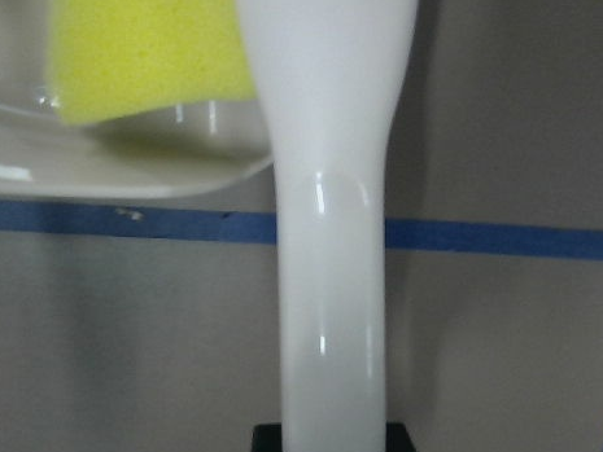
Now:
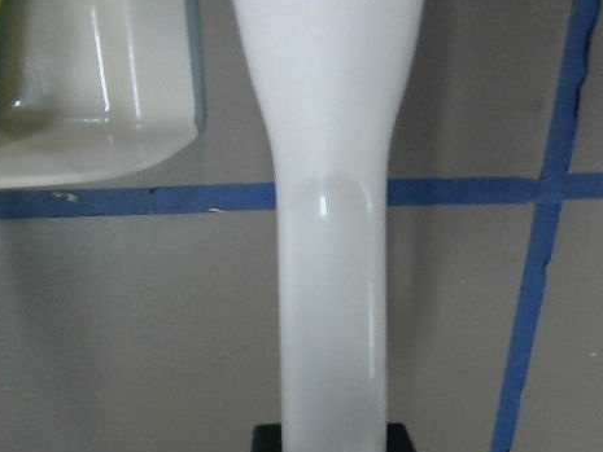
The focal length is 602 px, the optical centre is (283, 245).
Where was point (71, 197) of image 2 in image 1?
[136, 215]
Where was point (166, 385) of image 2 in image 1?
[214, 434]
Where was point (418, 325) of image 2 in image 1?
[505, 392]
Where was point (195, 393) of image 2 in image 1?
[244, 446]
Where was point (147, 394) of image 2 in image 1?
[191, 443]
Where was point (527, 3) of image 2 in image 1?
out of view
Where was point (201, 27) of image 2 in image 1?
hidden
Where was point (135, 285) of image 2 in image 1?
[193, 319]
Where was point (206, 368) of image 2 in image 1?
[261, 419]
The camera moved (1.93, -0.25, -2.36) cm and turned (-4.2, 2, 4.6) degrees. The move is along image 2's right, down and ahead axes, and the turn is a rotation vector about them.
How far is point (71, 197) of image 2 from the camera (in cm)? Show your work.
Same point in image 1: (136, 215)
Lens distortion: small
With the camera's turn undone = (136, 215) rotated by (4.2, -2, -4.6) degrees = (109, 183)
Disparity in x = 109 - 71 = 38 px
Pixels from centre = 109 - 283 = -174 px
Depth = (focal length · move right - pixels from centre · move ahead) / disparity = (602 · 1.93 - (-174) · (-2.36)) / 38 = (1161.86 - 410.64) / 38 = 751.22 / 38 = 19.8 cm
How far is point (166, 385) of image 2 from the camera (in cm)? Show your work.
Same point in image 1: (214, 434)
Lens distortion: small
With the camera's turn undone = (214, 434) rotated by (4.2, -2, -4.6) degrees = (208, 393)
Disparity in x = 208 - 166 = 42 px
Pixels from centre = 208 - 283 = -75 px
Depth = (focal length · move right - pixels from centre · move ahead) / disparity = (602 · 1.93 - (-75) · (-2.36)) / 42 = (1161.86 - 177) / 42 = 984.86 / 42 = 23.4 cm
